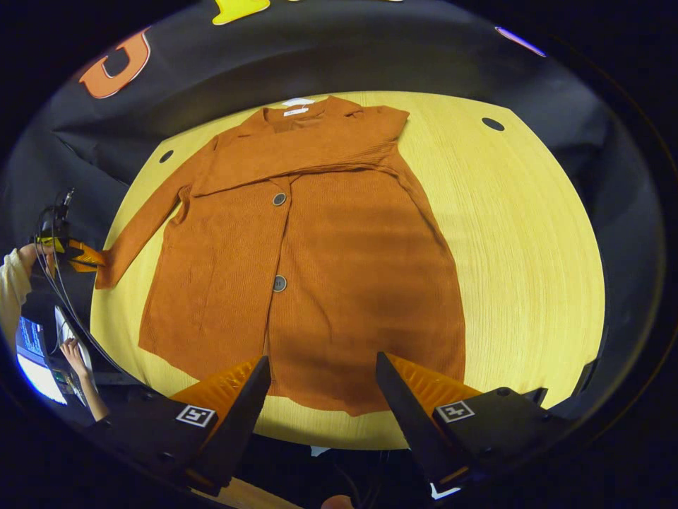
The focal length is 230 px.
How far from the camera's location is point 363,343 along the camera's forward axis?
224 millimetres

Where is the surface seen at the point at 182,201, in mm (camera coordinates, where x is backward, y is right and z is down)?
(-346, -294, -118)

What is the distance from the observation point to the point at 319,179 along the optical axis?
31.6 cm

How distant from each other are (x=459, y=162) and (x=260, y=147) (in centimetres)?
35.3

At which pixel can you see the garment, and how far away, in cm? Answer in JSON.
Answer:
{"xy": [306, 261], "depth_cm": 27.0}

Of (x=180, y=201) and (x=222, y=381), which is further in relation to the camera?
(x=180, y=201)

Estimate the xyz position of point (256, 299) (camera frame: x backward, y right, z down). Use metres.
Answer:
(-0.256, -0.100, 0.062)

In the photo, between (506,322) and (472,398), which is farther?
(506,322)

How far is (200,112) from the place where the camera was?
42.3cm

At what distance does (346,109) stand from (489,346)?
50.8cm

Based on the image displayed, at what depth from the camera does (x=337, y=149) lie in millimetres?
322

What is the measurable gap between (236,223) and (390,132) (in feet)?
0.963

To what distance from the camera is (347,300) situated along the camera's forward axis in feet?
0.807

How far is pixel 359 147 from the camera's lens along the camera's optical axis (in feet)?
1.033

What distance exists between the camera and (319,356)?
222 millimetres

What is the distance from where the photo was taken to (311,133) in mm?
357

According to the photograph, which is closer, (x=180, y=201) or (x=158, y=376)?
(x=158, y=376)

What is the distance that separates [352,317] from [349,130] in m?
0.337
